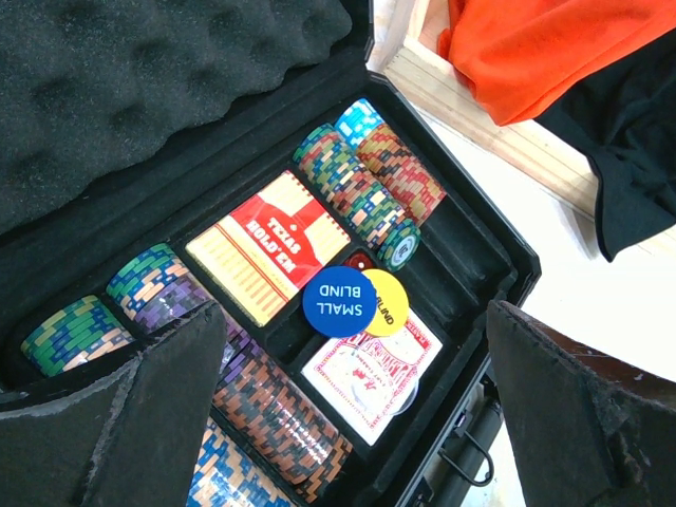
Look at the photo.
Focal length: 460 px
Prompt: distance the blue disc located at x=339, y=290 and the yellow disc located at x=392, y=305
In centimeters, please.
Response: 4.1 cm

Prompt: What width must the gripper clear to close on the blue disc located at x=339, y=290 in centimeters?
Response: 4.7 cm

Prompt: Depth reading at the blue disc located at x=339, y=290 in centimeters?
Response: 29.9 cm

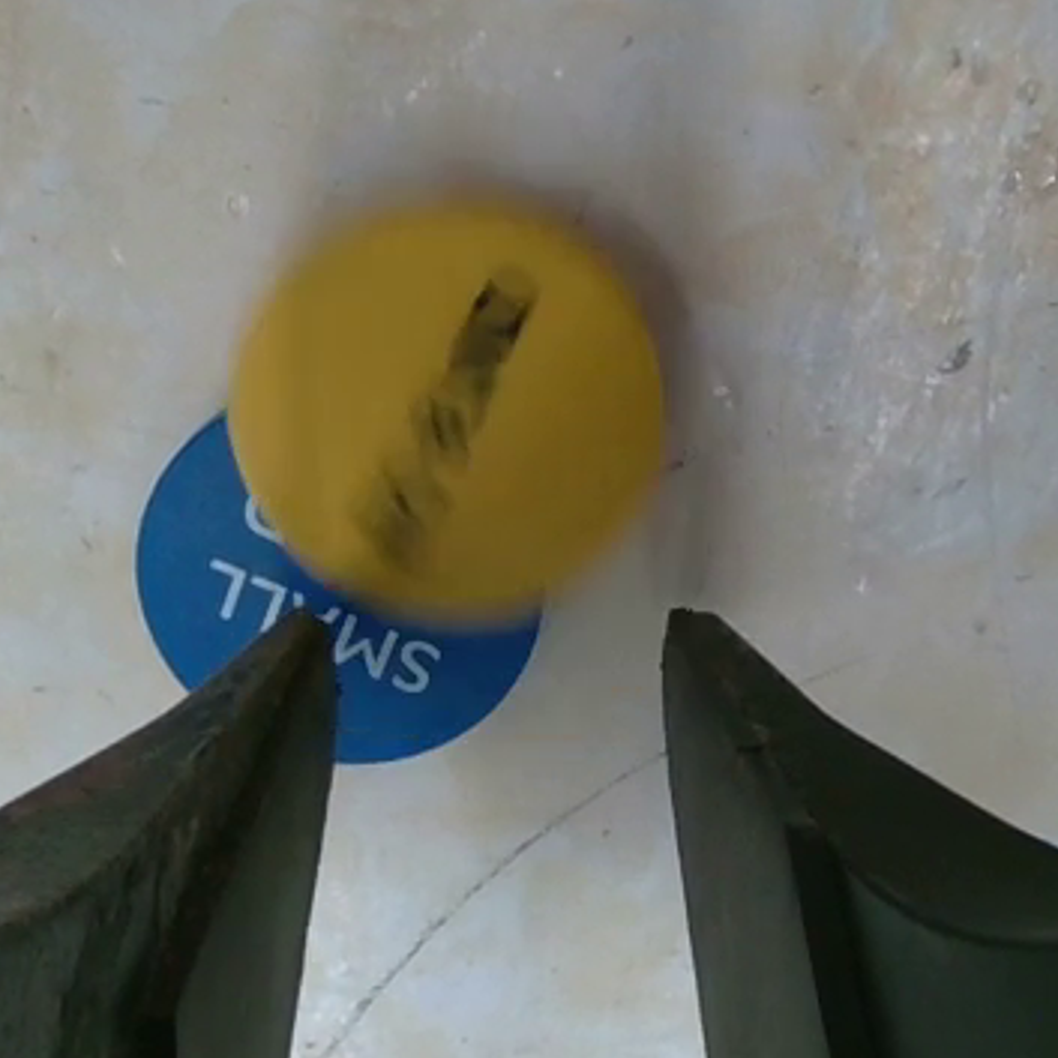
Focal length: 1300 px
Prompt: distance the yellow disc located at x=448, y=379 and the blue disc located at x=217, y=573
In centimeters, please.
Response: 4.0 cm

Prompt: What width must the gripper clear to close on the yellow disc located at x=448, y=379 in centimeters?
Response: 4.7 cm

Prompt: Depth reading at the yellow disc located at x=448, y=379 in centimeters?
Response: 13.7 cm

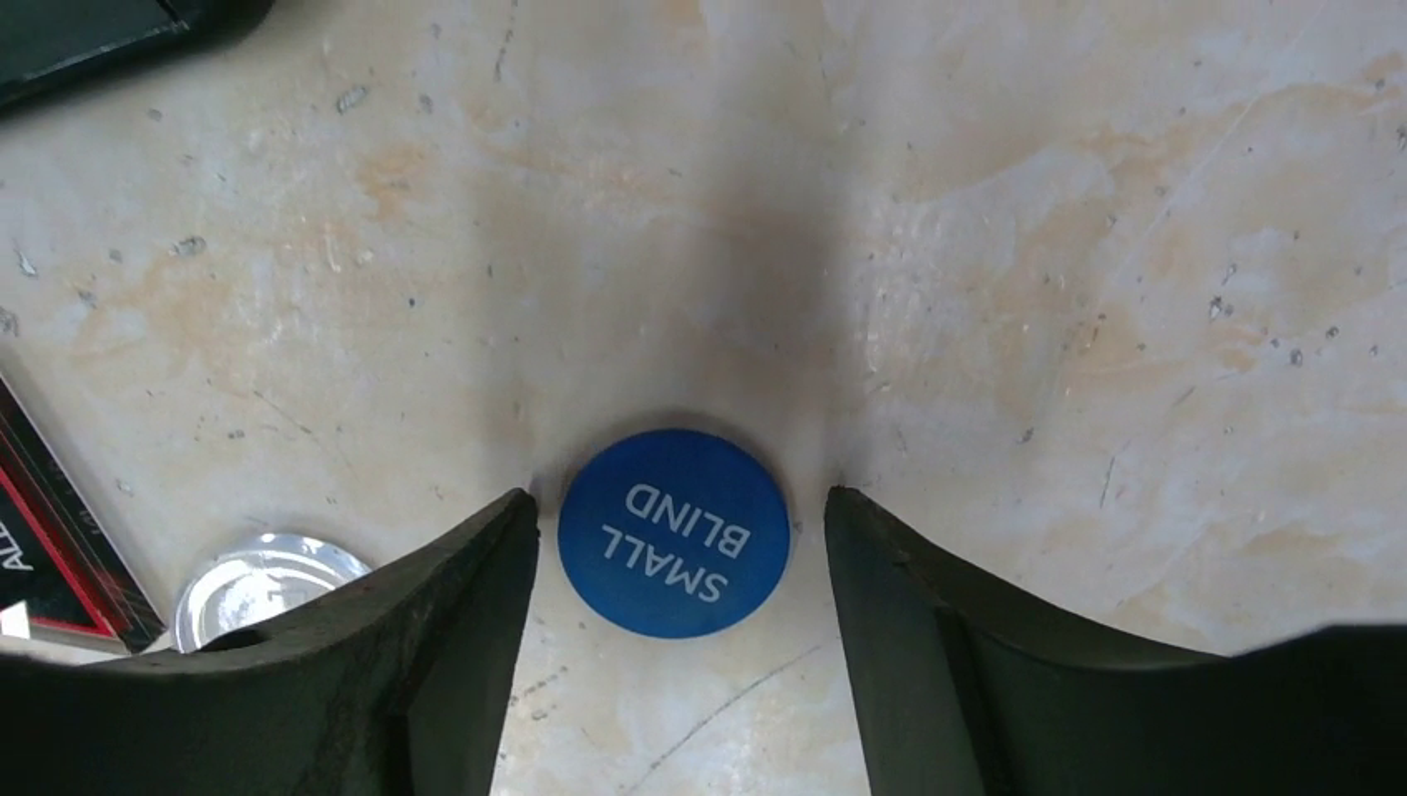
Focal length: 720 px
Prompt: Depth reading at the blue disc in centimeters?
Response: 14.9 cm

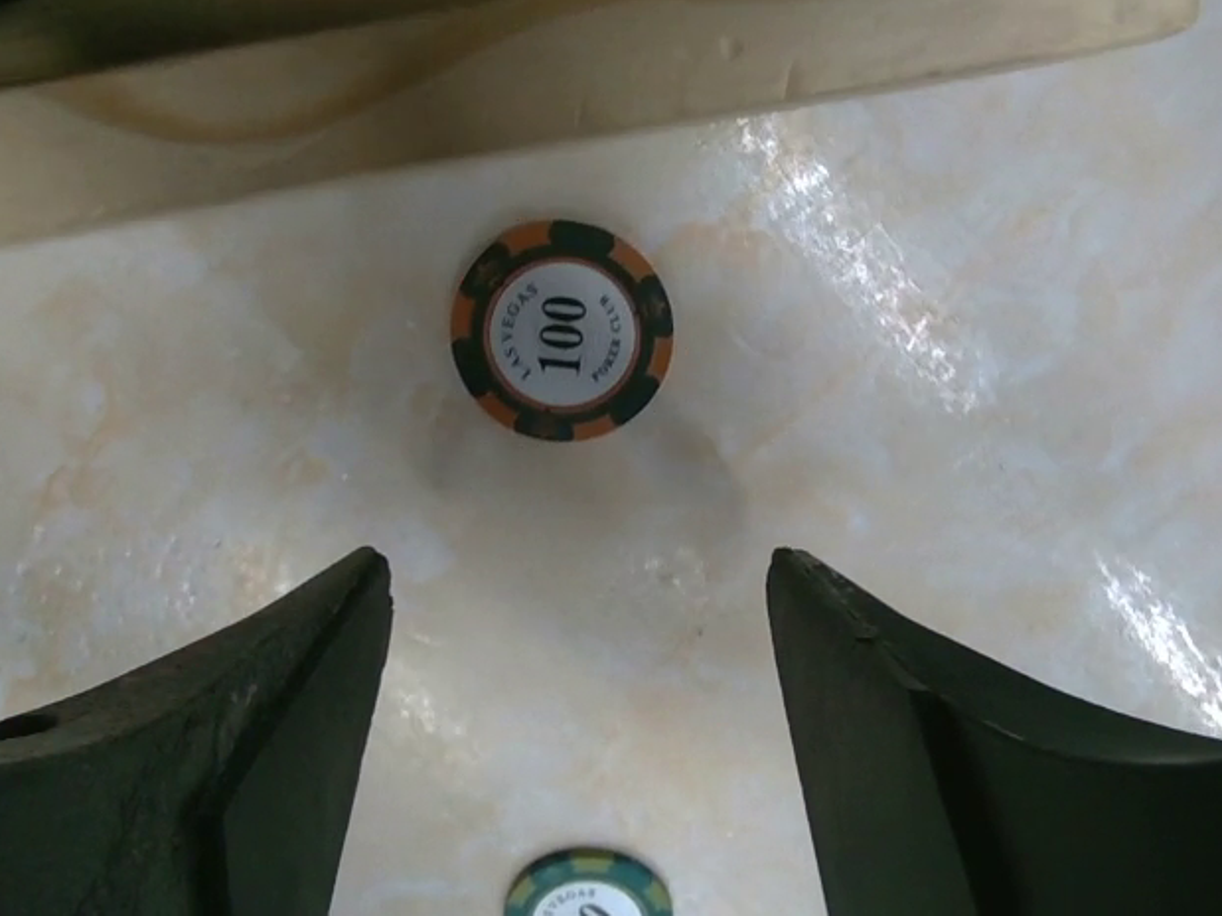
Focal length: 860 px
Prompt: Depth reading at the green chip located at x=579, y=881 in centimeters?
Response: 19.6 cm

